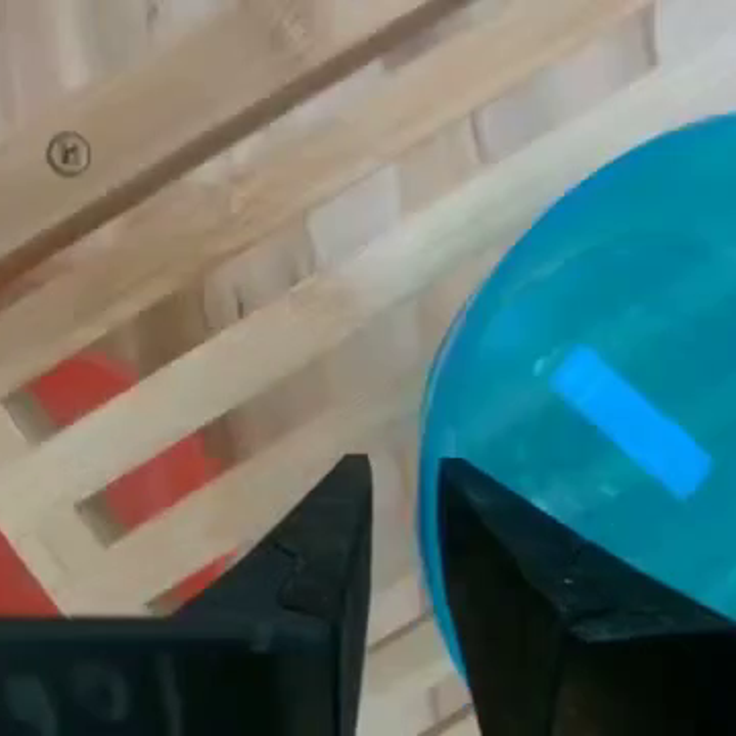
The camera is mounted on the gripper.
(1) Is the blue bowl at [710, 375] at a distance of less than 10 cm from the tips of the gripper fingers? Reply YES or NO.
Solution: YES
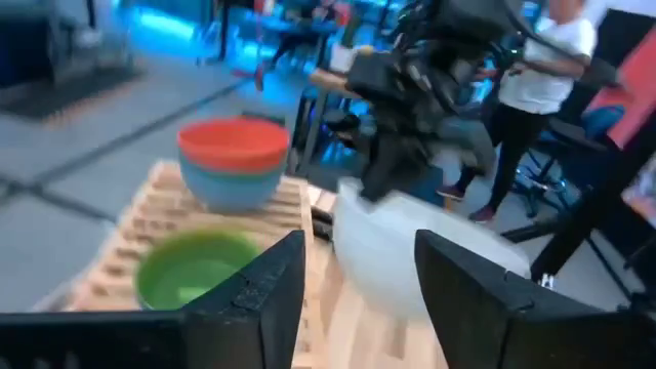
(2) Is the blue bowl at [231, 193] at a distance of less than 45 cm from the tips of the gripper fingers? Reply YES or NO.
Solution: YES
